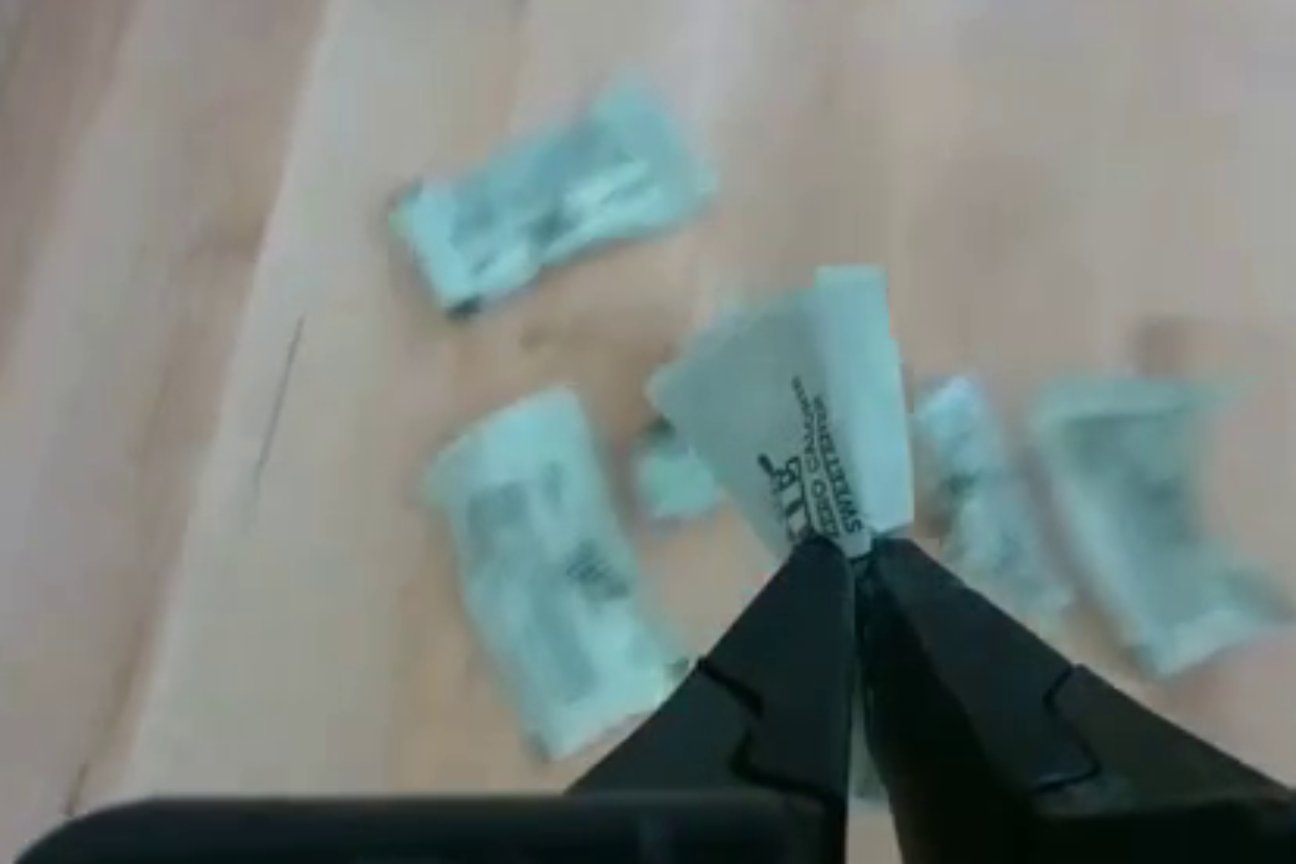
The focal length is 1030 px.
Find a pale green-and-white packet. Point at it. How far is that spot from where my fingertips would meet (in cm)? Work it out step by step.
Where the fingertips would meet: pixel (885, 597), depth ~ 10.9 cm
Pale green-and-white packet: pixel (577, 640), depth ~ 17.7 cm
Forward = object depth - fingertip depth = 17.7 - 10.9 = 6.8 cm
Right of the fingertips ~ -4.7 cm
Down from the fingertips ~ 1.9 cm
Total distance = sqrt(forward**2 + right**2 + down**2) = sqrt(6.8**2 + (-4.7)**2 + 1.9**2) = 8.5 cm
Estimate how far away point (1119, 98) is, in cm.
22.0
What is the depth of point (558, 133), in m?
0.216
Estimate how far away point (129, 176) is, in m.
0.214
